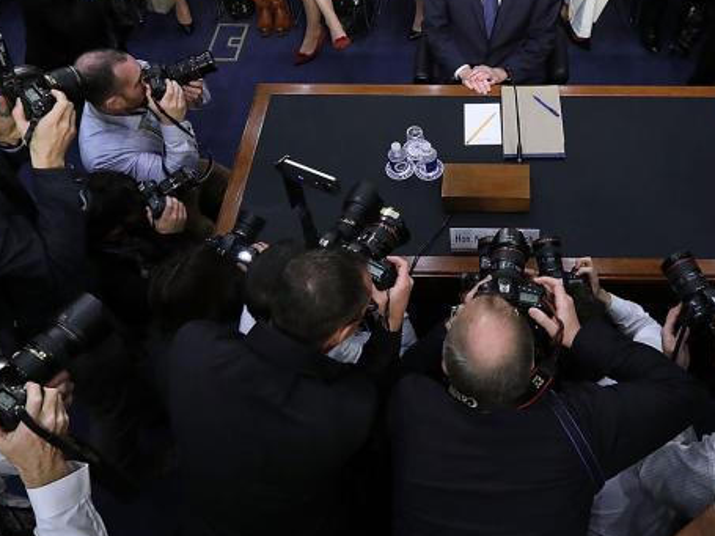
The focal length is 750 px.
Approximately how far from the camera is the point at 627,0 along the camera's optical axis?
469 cm

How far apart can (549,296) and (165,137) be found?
1693mm

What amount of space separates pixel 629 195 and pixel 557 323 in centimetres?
91

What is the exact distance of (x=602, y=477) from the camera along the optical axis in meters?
1.81

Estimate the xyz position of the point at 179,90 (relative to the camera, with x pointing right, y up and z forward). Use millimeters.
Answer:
(-667, 690, 3003)

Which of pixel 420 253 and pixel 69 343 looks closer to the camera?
pixel 69 343

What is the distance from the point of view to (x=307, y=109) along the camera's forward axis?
3.28 metres

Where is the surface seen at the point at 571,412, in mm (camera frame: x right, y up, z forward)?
(520, -349, 1799)

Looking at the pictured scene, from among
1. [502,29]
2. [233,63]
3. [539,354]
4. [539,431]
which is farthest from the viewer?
[233,63]

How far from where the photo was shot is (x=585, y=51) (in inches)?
177

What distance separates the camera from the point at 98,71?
113 inches

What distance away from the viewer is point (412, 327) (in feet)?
9.17

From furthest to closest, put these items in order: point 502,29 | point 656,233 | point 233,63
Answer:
point 233,63, point 502,29, point 656,233

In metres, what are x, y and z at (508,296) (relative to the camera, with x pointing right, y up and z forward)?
(0.42, -0.08, 2.06)

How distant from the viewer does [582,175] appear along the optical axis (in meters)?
2.86

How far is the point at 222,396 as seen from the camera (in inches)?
76.1

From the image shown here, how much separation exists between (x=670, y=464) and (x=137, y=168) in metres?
2.21

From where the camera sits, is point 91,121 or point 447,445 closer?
point 447,445

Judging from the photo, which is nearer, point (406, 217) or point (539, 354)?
point (539, 354)

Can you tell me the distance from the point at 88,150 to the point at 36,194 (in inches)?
27.3

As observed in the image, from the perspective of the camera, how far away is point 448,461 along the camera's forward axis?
1808 millimetres

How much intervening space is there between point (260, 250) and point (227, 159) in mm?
2029

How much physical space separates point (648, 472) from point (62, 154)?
6.59ft
